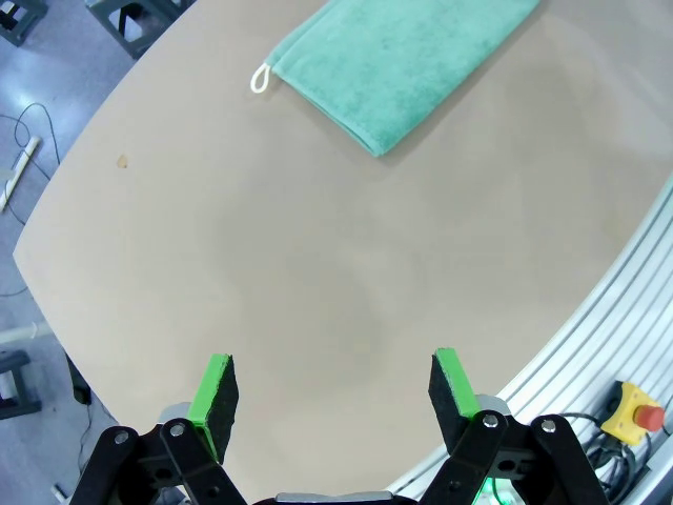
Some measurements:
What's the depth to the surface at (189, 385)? 40.0 cm
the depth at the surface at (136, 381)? 41.0 cm
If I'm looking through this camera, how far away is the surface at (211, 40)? 40.0 cm
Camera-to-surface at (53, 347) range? 142.7 cm
